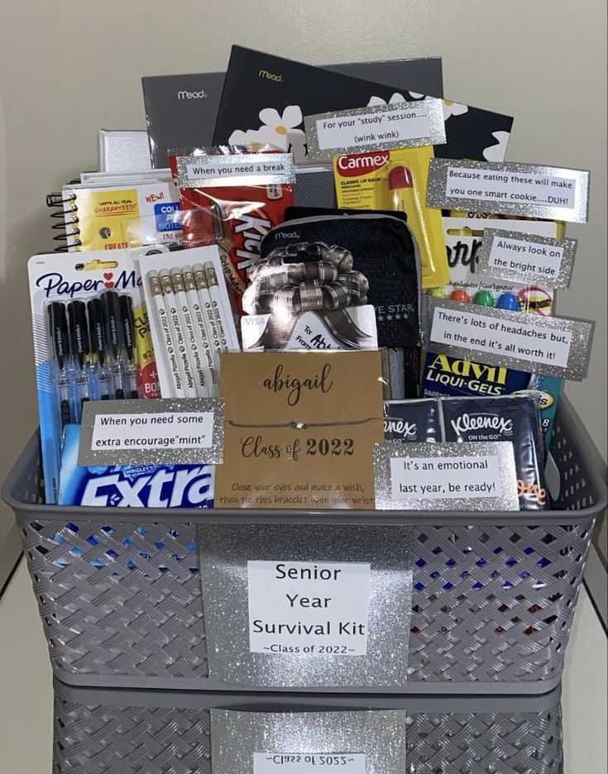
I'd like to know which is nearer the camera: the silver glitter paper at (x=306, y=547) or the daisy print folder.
The silver glitter paper.
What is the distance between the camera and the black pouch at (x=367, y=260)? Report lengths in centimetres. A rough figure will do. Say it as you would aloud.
Eighty-one centimetres.
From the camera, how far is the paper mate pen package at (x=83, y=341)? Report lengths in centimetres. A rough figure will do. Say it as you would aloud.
Seventy-eight centimetres.
